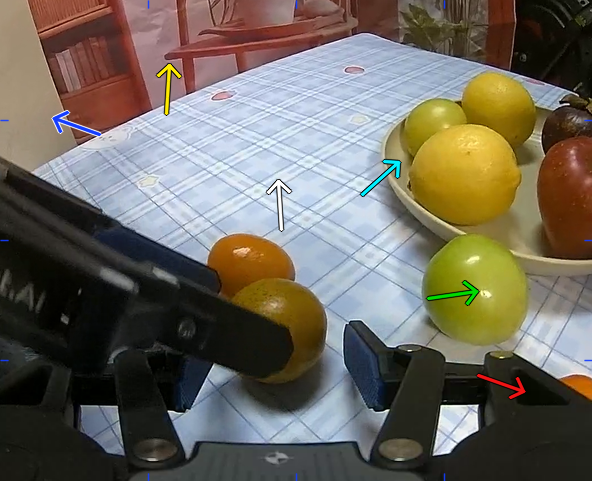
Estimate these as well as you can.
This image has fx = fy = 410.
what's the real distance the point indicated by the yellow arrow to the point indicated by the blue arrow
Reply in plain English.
Just about 30.4 cm.

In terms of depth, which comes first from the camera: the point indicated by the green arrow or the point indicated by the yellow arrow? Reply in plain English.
The point indicated by the green arrow, it seems.

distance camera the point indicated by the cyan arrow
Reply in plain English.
Approximately 27.4 cm.

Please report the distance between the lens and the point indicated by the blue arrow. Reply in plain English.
Somewhere near 84.5 cm.

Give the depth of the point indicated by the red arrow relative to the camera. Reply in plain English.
Its depth is about 7.7 cm.

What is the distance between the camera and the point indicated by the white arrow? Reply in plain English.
Roughly 29.4 cm from the viewpoint.

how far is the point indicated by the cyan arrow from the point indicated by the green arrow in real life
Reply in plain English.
That's roughly 14.1 cm.

